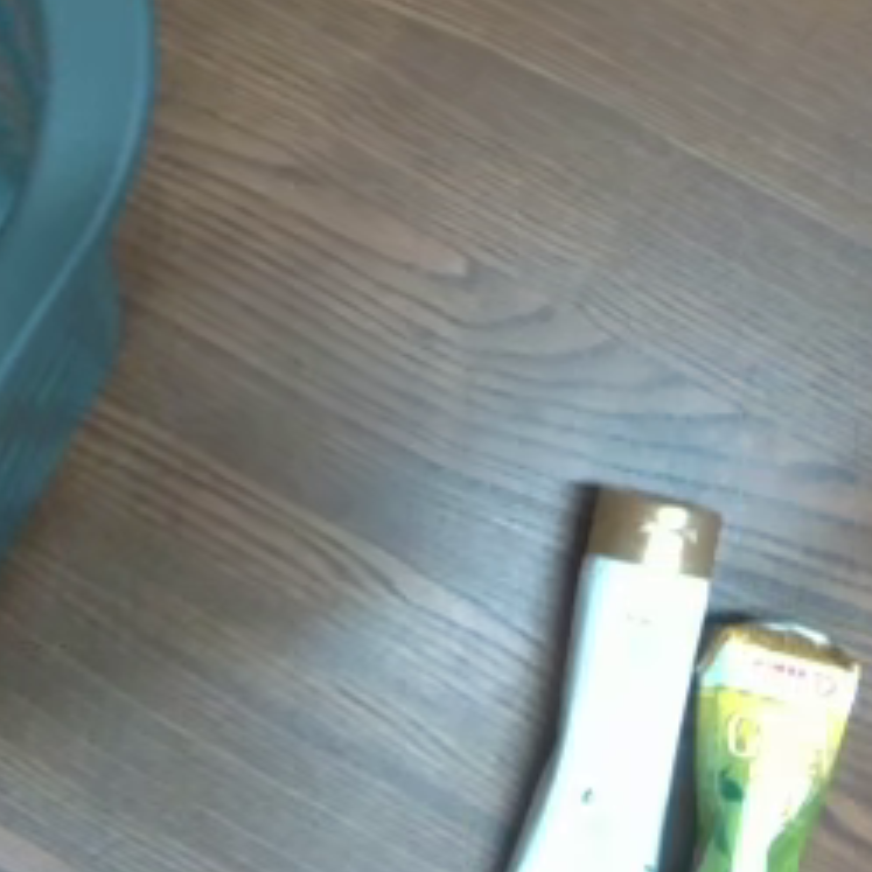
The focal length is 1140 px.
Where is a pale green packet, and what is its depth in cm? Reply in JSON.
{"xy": [775, 681], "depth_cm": 41.9}
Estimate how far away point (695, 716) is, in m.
0.437
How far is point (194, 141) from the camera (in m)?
0.476
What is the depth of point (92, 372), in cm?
41.2
